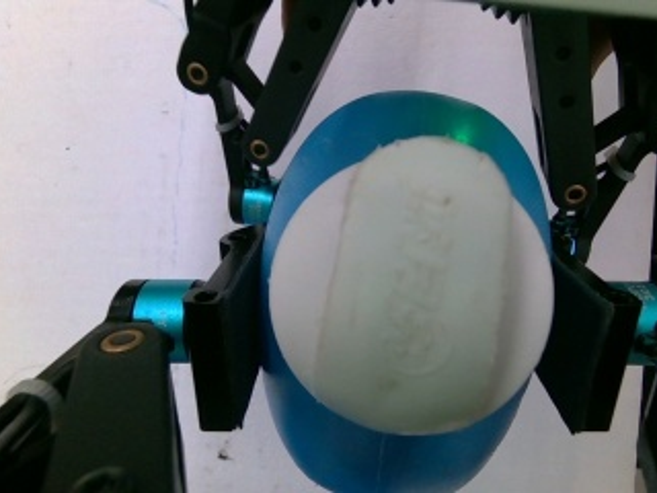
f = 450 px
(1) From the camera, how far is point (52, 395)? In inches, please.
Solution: 2.8
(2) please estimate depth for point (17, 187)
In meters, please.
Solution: 0.305
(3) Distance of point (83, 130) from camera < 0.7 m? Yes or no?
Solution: Yes.
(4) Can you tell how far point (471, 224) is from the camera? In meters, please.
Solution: 0.062
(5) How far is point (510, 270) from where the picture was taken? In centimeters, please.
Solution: 6.4
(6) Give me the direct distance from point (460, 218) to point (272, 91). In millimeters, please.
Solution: 82
